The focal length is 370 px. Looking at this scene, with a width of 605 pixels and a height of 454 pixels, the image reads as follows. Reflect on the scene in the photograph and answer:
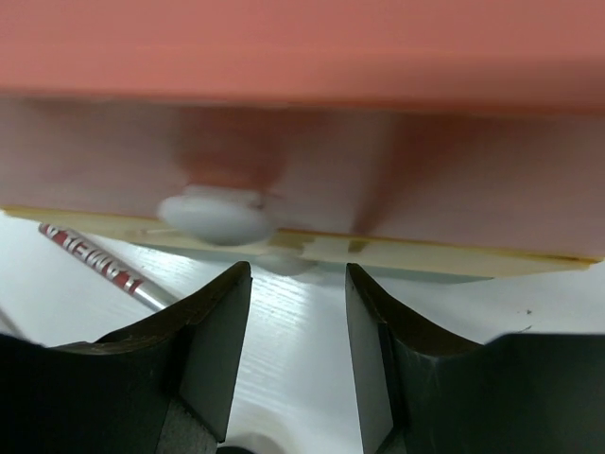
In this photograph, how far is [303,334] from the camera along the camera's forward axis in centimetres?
24.2

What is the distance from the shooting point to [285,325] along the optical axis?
0.24 meters

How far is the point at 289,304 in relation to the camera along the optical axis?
0.25 m

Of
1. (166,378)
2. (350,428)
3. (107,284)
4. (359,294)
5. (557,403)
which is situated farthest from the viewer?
(107,284)

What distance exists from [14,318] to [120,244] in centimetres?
9.3

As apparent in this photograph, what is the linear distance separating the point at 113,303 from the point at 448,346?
0.25 m

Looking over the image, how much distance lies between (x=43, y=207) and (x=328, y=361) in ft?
0.60

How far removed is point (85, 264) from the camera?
0.27 meters

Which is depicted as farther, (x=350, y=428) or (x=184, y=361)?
(x=350, y=428)

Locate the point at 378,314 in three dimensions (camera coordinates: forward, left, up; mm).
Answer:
(91, -17, -22)

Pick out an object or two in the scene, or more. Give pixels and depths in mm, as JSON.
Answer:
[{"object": "knob", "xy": [213, 216], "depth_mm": 67}]

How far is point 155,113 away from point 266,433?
9.16 inches

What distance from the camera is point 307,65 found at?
46mm

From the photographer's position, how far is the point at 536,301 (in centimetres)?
23.1

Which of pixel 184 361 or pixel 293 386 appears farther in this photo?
pixel 293 386

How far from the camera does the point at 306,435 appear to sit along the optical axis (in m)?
0.23

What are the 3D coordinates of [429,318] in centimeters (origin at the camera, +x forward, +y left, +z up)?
(23.6, -7.6, -6.0)

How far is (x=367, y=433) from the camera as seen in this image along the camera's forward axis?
0.09 meters
